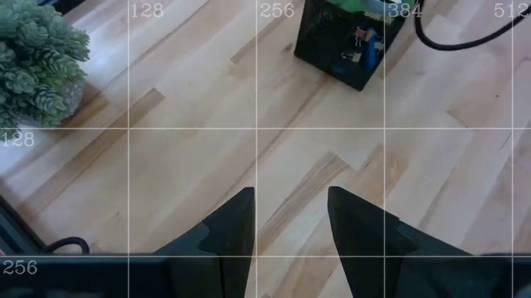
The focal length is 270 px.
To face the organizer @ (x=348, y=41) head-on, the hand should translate ten centimetres right and seven centimetres up.
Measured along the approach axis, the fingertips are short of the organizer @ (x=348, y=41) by thirty centimetres.
